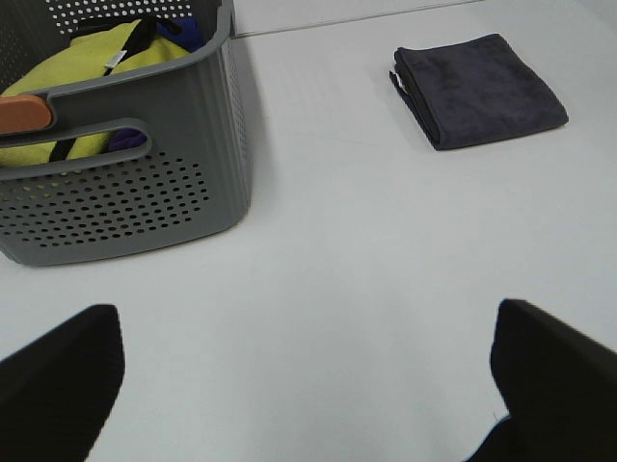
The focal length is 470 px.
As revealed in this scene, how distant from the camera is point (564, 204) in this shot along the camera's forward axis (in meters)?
0.443

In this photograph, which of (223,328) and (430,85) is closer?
(223,328)

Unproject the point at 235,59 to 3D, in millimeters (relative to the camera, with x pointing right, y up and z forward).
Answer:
(-93, 197, 623)

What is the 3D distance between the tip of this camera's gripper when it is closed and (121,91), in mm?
235

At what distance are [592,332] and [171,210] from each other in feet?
1.118

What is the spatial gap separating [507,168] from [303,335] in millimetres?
267

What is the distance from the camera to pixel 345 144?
51.1 centimetres

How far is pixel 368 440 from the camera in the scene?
12.73 inches

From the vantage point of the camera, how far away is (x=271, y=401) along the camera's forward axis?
1.126 ft

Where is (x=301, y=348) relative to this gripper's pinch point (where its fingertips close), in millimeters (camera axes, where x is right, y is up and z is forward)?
(-4, -76, 247)

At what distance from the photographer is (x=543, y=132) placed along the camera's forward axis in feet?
1.663

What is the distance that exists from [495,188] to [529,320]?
38.2cm

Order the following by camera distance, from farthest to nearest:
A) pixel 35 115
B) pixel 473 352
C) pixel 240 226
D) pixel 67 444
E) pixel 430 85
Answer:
1. pixel 430 85
2. pixel 240 226
3. pixel 473 352
4. pixel 35 115
5. pixel 67 444

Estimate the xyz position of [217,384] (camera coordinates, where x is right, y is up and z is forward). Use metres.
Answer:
(-0.066, -0.129, 0.353)

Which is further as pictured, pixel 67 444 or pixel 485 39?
pixel 485 39

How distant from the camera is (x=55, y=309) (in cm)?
40.1

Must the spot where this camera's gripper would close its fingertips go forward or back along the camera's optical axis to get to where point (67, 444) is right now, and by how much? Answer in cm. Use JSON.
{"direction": "back", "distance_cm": 2.5}

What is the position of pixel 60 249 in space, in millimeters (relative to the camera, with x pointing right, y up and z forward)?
(-209, -34, 406)

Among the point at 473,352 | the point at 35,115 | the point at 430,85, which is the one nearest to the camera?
the point at 35,115

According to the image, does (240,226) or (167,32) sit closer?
(240,226)

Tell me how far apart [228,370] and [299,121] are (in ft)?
0.946

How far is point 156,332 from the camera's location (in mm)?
382

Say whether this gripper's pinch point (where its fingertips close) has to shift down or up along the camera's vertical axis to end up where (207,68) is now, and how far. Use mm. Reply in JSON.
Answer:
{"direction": "up", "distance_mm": 123}

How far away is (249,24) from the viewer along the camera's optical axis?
0.675 metres

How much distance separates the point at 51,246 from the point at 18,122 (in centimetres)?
14.4

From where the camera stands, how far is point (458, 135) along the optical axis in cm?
48.8

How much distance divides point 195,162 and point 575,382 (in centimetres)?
31.1
